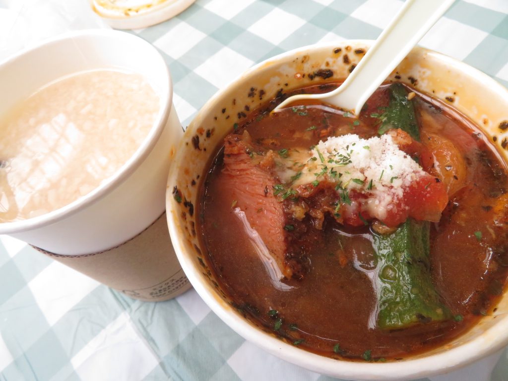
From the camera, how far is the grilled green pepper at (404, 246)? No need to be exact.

15 centimeters

